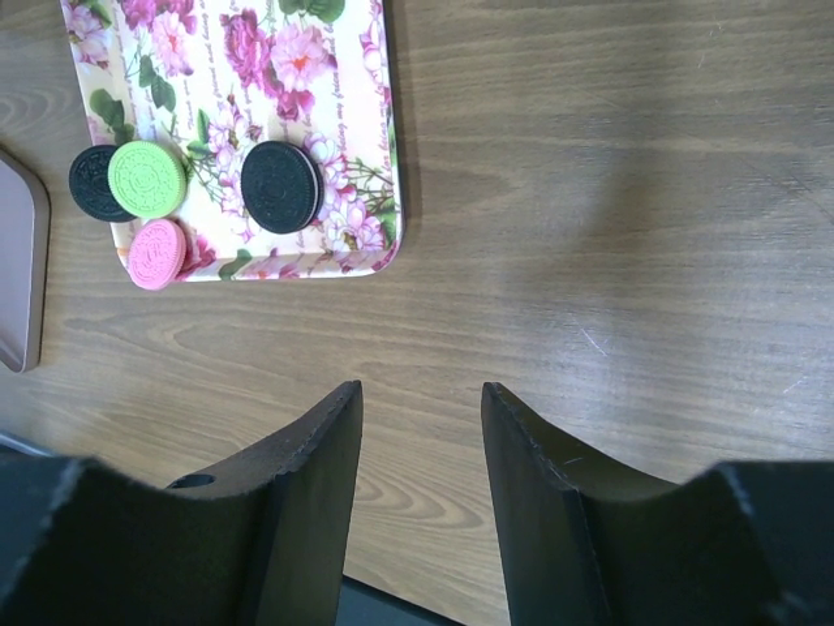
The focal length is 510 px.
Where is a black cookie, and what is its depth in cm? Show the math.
Position in the image: (94, 198)
Opposite edges: (87, 149), (107, 221)
Apparent size = √((107 - 87)² + (221 - 149)²) = 75 px
True size ≈ 4.3 cm
Depth = focal length × true size / apparent size = 510 × 4.3 / 75 = 29.2 cm
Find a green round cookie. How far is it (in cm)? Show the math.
Position in the image: (146, 176)
Opposite edges: (117, 150), (175, 209)
Apparent size = √((175 - 117)² + (209 - 150)²) = 83 px
True size ≈ 4.6 cm
Depth = focal length × true size / apparent size = 510 × 4.6 / 83 = 28.3 cm
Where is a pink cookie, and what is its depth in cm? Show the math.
Position in the image: (158, 251)
Opposite edges: (146, 288), (168, 221)
Apparent size = √((168 - 146)² + (288 - 221)²) = 71 px
True size ≈ 4.3 cm
Depth = focal length × true size / apparent size = 510 × 4.3 / 71 = 30.9 cm
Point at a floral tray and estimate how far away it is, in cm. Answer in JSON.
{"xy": [206, 78], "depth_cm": 27.4}
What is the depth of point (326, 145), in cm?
25.1
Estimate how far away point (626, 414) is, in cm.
21.9
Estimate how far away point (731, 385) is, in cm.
19.7
